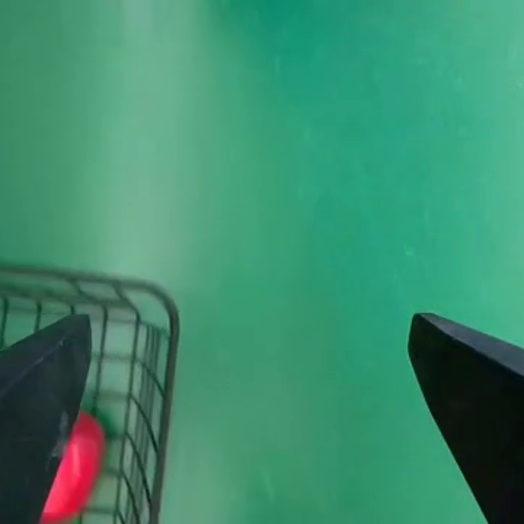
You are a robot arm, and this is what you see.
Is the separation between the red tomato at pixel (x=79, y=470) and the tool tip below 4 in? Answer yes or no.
no

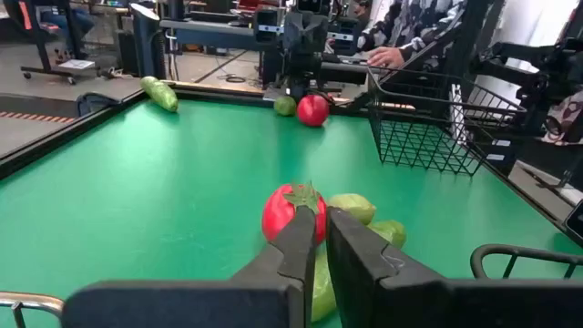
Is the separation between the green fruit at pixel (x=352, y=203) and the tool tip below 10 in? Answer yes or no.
yes

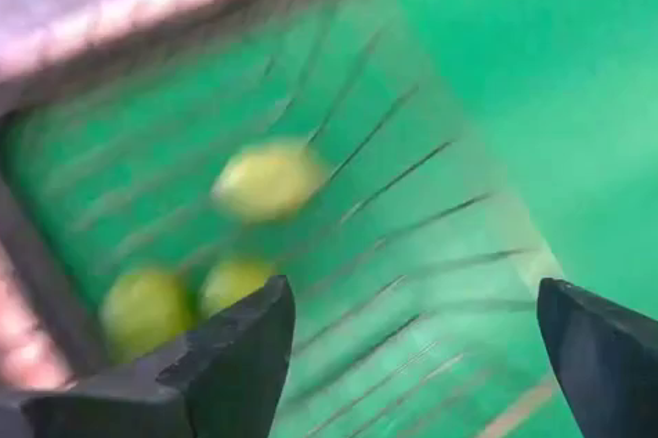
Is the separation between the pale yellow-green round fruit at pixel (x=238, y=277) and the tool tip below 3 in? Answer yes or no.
no

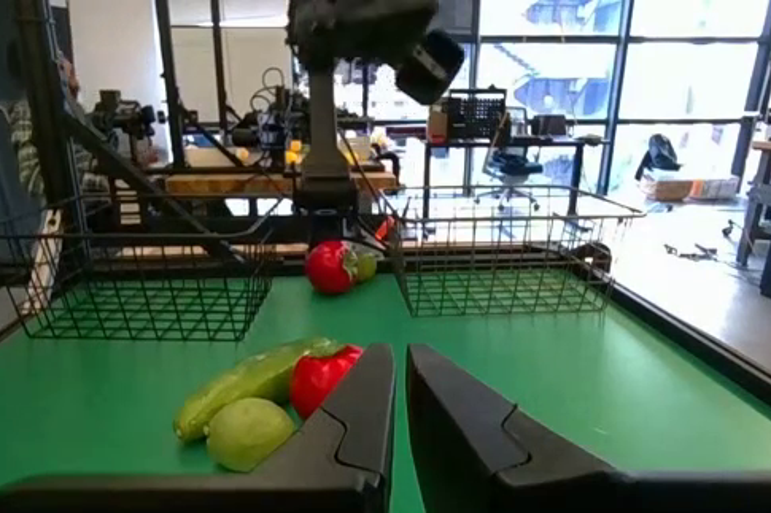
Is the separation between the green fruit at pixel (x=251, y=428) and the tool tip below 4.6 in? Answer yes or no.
no

